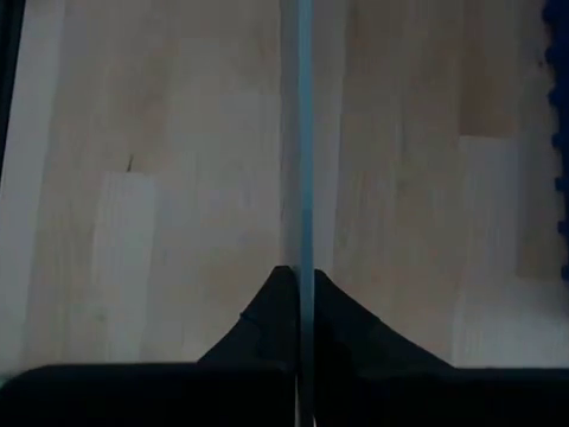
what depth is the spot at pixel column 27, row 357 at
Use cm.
25.7 cm

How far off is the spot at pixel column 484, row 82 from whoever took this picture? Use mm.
292 mm

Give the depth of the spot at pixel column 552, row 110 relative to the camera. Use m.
0.292 m

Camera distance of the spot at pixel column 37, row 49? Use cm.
27.7 cm

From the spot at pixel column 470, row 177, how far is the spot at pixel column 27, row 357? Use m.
0.339 m

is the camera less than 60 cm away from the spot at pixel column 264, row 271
yes

